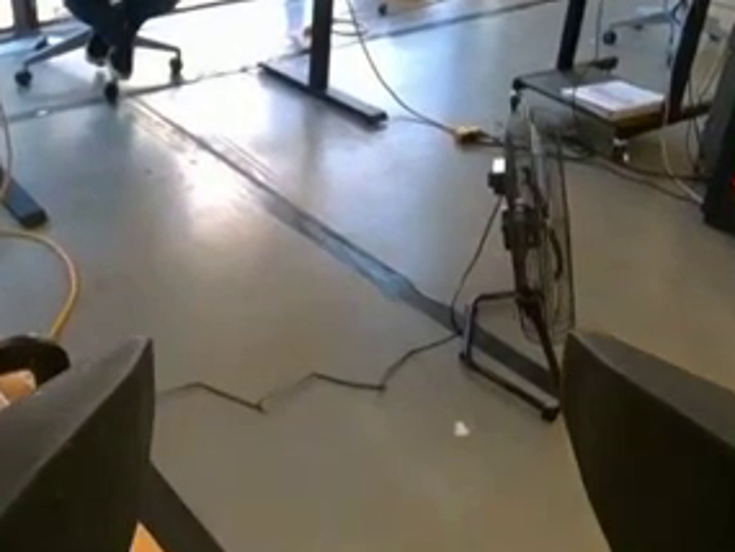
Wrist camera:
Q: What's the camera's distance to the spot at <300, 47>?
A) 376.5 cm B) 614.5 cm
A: A
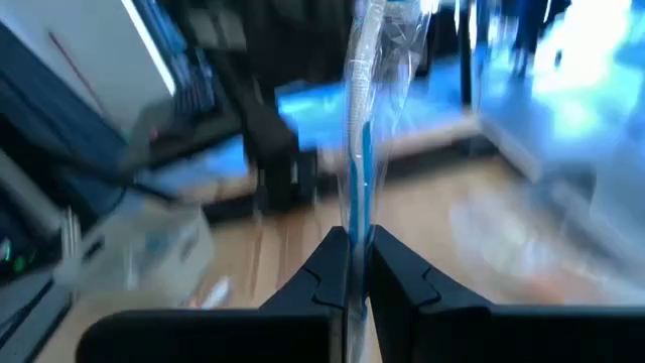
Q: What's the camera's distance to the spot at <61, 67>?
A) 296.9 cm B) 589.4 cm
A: A
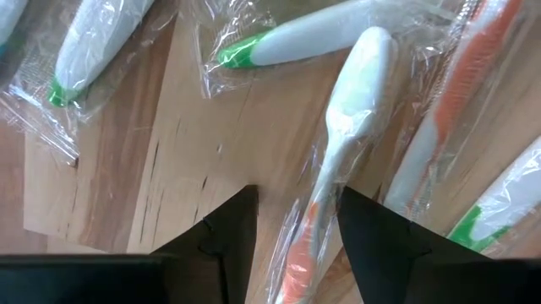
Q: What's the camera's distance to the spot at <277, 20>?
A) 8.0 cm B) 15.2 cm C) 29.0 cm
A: A
